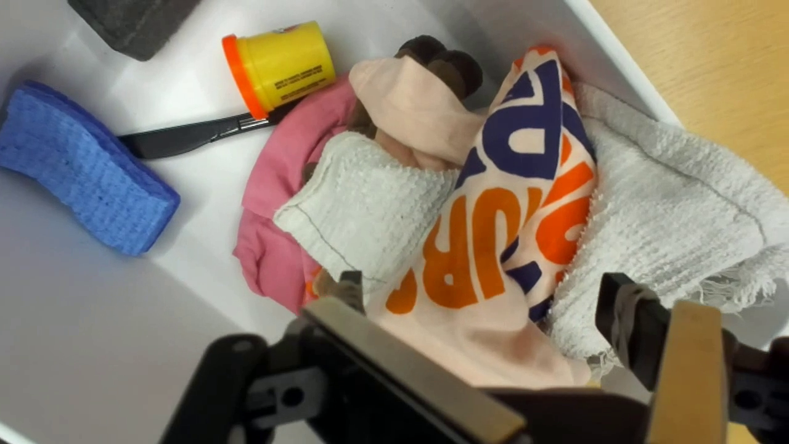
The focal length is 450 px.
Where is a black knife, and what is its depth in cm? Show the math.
Location: (179, 139)
Endpoints: (129, 149), (282, 118)
Apparent size = sqrt((282 - 129)^2 + (149 - 118)^2) = 156 px
Actual size: about 10.6 cm
Depth = focal length * actual size / apparent size = 450 * 10.6 / 156 = 30.6 cm
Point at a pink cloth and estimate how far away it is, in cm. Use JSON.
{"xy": [273, 247], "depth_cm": 31.5}
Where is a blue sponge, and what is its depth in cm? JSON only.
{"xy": [86, 166], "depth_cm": 28.9}
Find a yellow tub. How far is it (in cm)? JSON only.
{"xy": [283, 68], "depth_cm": 25.8}
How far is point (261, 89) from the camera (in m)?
0.258
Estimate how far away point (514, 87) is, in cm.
17.8
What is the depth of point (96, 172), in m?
0.291
